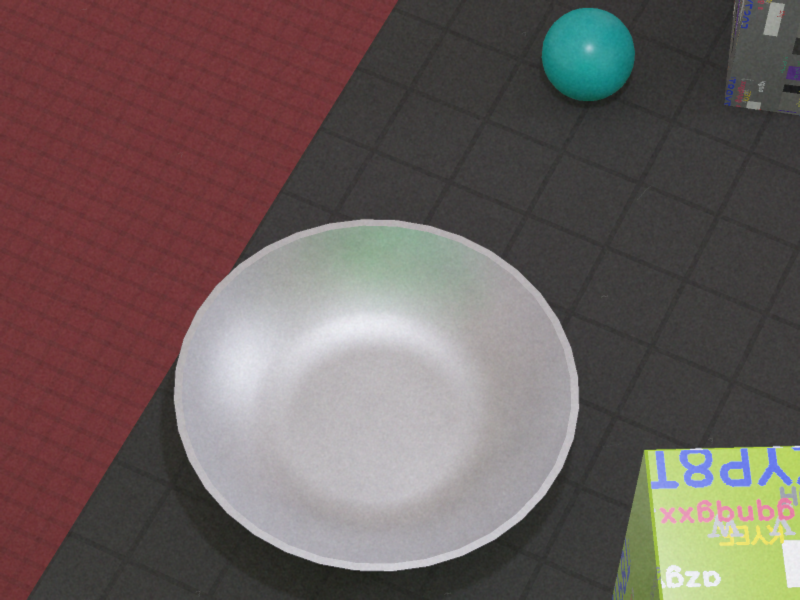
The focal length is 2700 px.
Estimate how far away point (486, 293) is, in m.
1.09
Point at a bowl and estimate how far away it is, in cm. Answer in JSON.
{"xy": [376, 395], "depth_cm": 108.6}
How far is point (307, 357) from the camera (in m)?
1.09
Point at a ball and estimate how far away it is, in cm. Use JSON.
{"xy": [588, 54], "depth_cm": 113.9}
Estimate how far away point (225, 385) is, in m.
1.07
